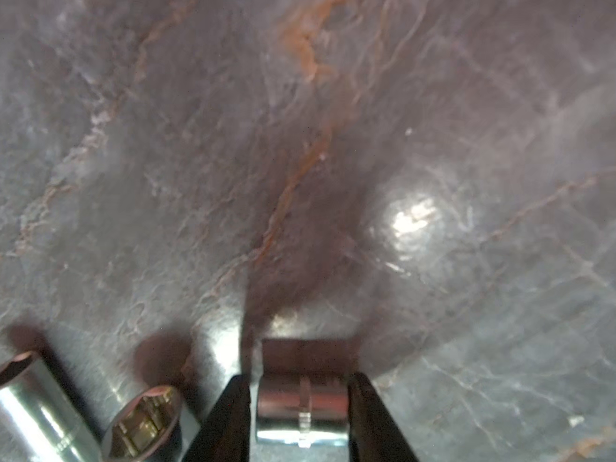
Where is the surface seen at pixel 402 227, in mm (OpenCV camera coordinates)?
(24, -1, 82)

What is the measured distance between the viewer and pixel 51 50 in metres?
0.065

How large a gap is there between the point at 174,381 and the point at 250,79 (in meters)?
0.089

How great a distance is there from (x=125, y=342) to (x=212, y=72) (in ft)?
0.257

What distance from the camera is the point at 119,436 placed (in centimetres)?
9.0

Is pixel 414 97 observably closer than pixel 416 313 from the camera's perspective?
Yes

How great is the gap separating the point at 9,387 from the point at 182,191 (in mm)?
72

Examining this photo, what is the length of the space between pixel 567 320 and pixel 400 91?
3.10 inches

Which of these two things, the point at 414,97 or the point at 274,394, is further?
the point at 274,394

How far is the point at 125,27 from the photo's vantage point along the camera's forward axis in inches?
2.49

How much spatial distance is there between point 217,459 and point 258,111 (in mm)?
70

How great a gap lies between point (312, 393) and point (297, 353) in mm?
11

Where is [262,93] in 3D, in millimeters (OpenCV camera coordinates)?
(-10, -29, 69)

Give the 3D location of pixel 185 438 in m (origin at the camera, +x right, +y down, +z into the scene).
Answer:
(-0.035, 0.055, 0.091)

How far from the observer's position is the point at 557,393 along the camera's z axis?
0.345 feet

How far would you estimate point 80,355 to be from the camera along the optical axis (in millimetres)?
97

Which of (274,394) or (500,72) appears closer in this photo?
(500,72)

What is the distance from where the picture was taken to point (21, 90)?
0.068 meters

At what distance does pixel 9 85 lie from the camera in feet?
0.220

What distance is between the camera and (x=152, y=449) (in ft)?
0.273

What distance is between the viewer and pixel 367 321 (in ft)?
0.307
